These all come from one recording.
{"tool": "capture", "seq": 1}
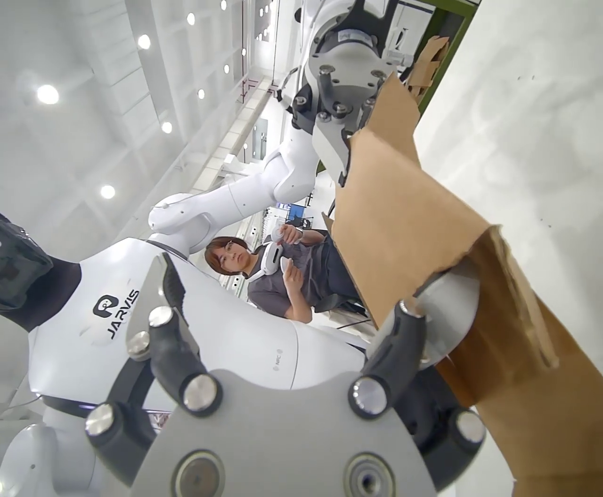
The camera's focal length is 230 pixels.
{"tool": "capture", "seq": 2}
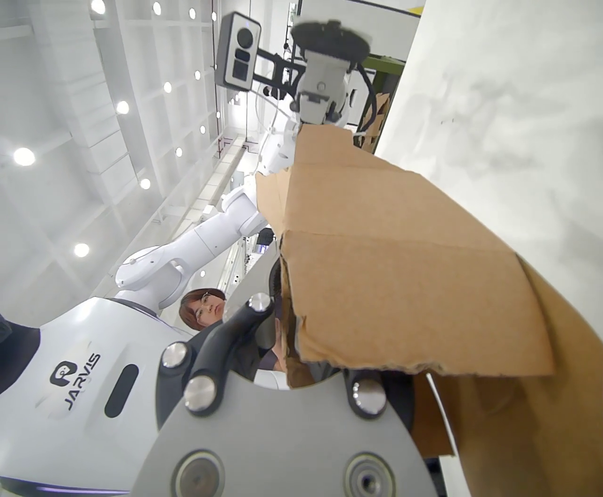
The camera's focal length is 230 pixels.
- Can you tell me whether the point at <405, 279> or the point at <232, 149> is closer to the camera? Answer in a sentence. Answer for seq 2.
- For the point at <405, 279> versus the point at <232, 149>, closer to the camera is the point at <405, 279>.
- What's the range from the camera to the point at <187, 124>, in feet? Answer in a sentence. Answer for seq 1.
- The point at <187, 124> sits 17.3 ft from the camera.
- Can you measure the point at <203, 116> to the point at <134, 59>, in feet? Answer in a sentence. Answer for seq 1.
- The distance separating the point at <203, 116> and the point at <134, 59> is roughly 6.7 ft.
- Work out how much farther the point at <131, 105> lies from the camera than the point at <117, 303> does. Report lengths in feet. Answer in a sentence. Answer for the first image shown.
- The distance from the camera to the point at <131, 105> exceeds that to the point at <117, 303> by 12.1 ft.
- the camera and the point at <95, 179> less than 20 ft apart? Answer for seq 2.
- Yes.
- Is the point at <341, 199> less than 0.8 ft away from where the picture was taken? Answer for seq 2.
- Yes.
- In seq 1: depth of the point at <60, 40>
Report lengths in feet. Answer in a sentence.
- The z-distance from the camera to the point at <60, 40> is 9.3 ft.
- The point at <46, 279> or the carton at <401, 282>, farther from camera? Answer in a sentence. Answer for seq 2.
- Looking at the point at <46, 279> and the carton at <401, 282>, the one further back is the point at <46, 279>.
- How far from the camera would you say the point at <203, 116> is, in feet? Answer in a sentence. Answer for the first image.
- The point at <203, 116> is at a depth of 18.9 ft.
